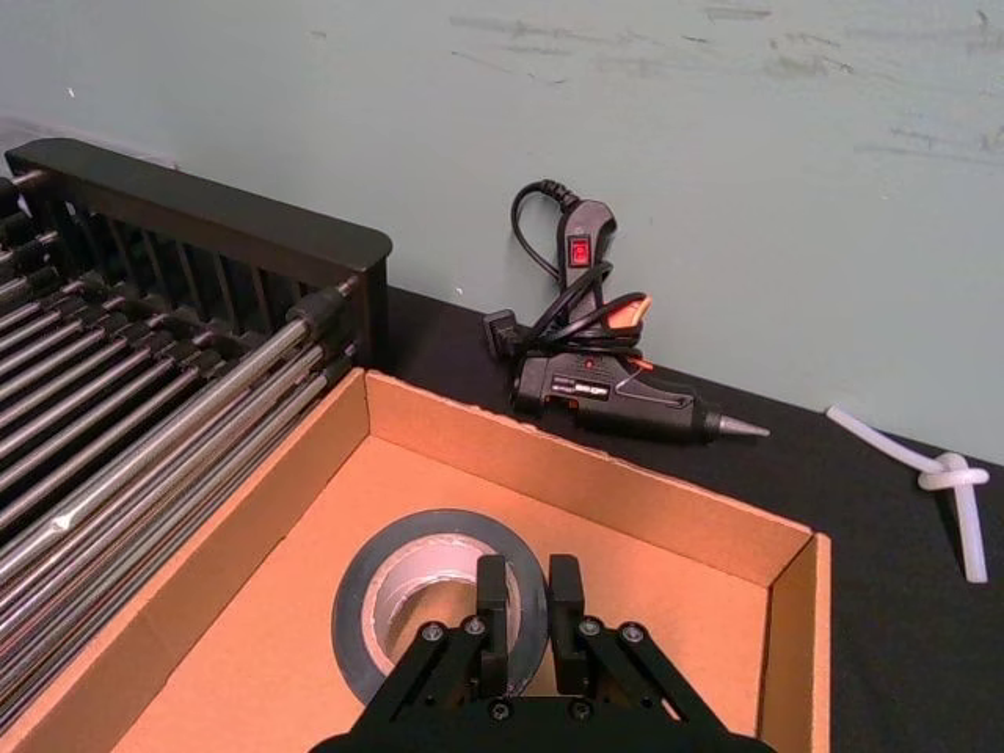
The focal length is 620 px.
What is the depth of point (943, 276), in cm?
26.6
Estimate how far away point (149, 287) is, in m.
0.338
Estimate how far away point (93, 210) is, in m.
0.308
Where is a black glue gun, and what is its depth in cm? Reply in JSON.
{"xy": [604, 400], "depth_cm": 29.8}
